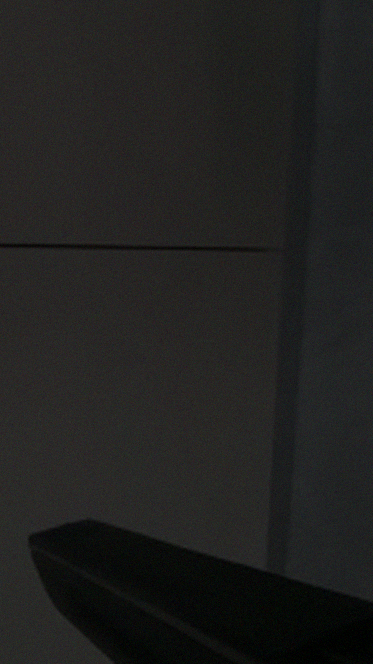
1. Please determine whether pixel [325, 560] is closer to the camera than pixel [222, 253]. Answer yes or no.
no
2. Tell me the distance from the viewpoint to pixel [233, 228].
~661 mm
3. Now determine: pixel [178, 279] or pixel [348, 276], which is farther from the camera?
pixel [348, 276]
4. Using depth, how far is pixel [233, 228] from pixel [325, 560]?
~358 mm
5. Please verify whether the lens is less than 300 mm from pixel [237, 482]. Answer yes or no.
no
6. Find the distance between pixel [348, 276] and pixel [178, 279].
~246 mm
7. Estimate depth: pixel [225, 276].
~658 mm
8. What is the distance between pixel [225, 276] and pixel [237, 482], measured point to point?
~169 mm
